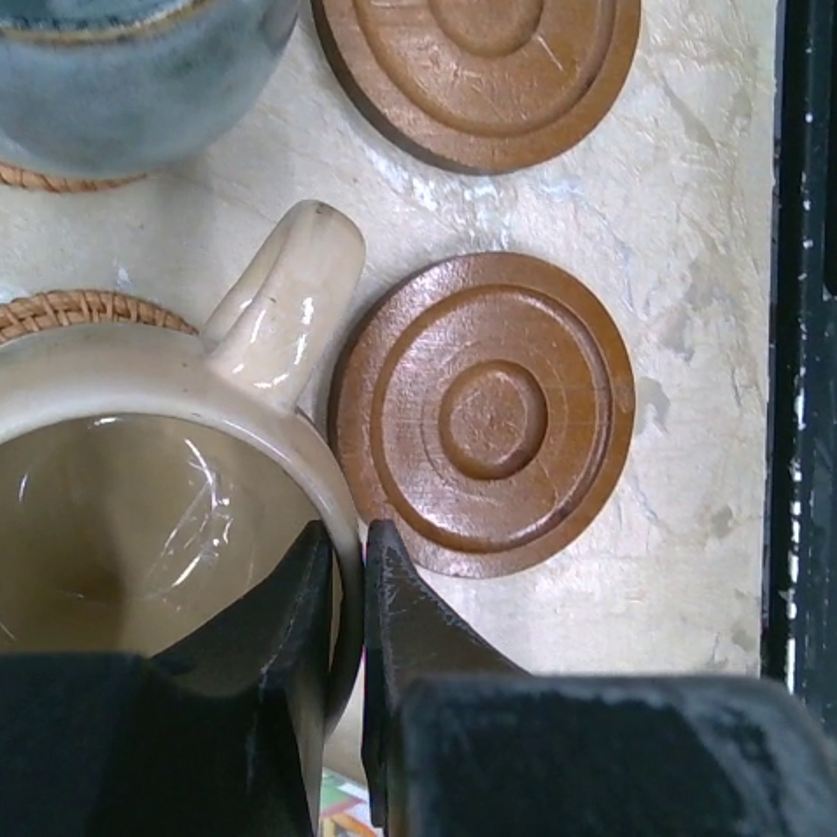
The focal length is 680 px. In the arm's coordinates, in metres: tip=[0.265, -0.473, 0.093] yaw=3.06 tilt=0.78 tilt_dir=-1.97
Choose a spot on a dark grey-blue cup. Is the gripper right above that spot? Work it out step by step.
Dark grey-blue cup: pixel (95, 88)
Spot straight below the gripper: (295, 479)
Error right in the image ~ -0.047 m
Error up in the image ~ 0.082 m
Image right, in the arm's axes = (cos(yaw), sin(yaw)) = (cos(3.06), sin(3.06)) = (-0.997, 0.082)
Image up, in the arm's axes = (-sin(yaw), cos(yaw)) = (-0.082, -0.997)
Move = error right * image right + error up * image up = -0.047 * (-0.997, 0.082) + 0.082 * (-0.082, -0.997) = (0.040, -0.086) m
Target = tip + move = (0.265, -0.473) + (0.040, -0.086) = (0.305, -0.559) m
Distance to move = sqrt(0.040**2 + (-0.086)**2) = 0.095 m
Lined up (within 0.02 m)? 0.095 >= 0.02, so no
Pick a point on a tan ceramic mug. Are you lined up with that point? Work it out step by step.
Tan ceramic mug: pixel (95, 482)
Spot straight below the gripper: (295, 479)
Error right in the image ~ -0.058 m
Error up in the image ~ 0.004 m
Image right, in the arm's axes = (cos(yaw), sin(yaw)) = (cos(3.06), sin(3.06)) = (-0.997, 0.082)
Image up, in the arm's axes = (-sin(yaw), cos(yaw)) = (-0.082, -0.997)
Move = error right * image right + error up * image up = -0.058 * (-0.997, 0.082) + 0.004 * (-0.082, -0.997) = (0.057, -0.009) m
Target = tip + move = (0.265, -0.473) + (0.057, -0.009) = (0.322, -0.482) m
Distance to move = sqrt(0.057**2 + (-0.009)**2) = 0.058 m
Lined up (within 0.02 m)? 0.058 >= 0.02, so no
